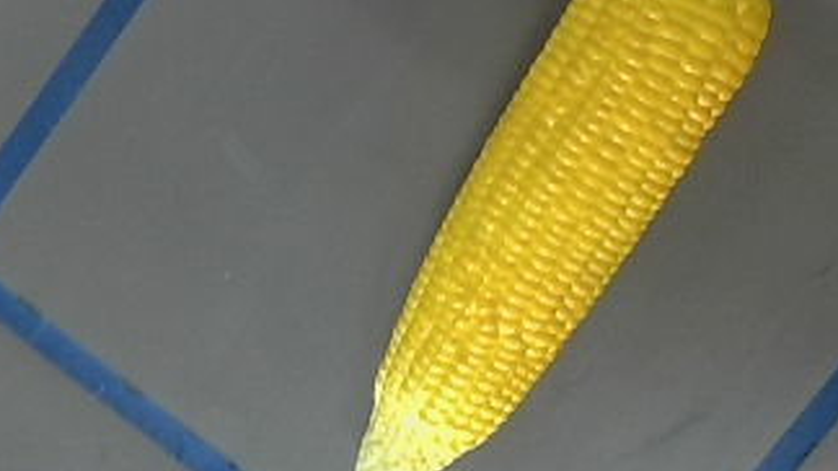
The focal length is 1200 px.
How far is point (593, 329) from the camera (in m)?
0.363
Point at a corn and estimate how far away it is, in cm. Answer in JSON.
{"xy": [655, 40], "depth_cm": 30.8}
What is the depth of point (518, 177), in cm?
32.0
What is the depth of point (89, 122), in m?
0.364
